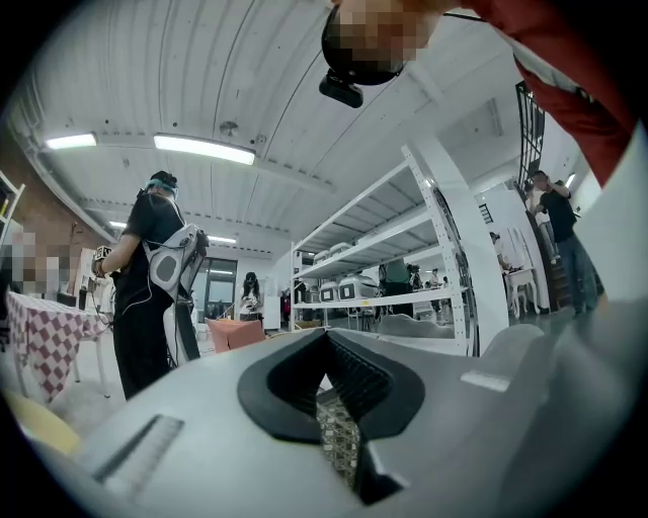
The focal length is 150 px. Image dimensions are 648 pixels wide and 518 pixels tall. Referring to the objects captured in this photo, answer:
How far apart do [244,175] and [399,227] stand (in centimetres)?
223.7

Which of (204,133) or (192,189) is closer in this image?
(204,133)

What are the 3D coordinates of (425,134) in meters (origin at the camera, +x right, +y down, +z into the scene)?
(1.083, -1.257, 1.148)

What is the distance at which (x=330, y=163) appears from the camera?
6.391 ft

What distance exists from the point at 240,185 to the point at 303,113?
1.511 metres

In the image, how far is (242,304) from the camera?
2302 mm

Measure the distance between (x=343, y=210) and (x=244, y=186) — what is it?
1837 mm

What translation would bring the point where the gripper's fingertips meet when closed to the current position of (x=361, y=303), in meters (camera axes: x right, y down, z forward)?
(0.282, 0.293, 0.932)

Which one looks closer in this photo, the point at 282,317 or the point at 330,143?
the point at 330,143

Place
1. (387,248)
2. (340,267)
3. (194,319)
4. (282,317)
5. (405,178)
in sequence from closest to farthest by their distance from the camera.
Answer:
(405,178)
(387,248)
(340,267)
(194,319)
(282,317)

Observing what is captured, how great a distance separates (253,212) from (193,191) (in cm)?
121.3

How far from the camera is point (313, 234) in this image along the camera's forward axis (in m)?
1.797

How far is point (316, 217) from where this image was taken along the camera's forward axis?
10.793 feet

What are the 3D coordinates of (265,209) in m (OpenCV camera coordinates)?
(-1.117, -0.902, 2.895)

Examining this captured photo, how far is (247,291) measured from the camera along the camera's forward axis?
2.408 meters

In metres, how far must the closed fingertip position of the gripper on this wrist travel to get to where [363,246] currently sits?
1.045

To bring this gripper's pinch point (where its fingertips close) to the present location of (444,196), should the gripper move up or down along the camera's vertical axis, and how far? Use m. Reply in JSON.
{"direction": "up", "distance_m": 0.527}

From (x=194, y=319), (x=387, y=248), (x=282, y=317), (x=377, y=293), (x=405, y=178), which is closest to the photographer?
(x=405, y=178)

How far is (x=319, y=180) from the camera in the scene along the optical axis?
2239 millimetres

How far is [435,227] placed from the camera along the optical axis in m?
0.669

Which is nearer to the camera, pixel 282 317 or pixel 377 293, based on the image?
pixel 377 293

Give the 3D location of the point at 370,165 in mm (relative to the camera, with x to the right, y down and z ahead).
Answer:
(707, -1304, 1980)

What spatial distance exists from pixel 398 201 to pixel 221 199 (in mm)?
2854

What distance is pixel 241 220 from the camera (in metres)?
3.148

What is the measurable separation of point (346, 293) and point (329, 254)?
21.89 inches

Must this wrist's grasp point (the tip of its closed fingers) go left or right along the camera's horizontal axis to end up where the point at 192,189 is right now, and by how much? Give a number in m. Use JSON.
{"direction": "left", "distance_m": 2.228}

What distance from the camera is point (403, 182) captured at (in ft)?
3.309
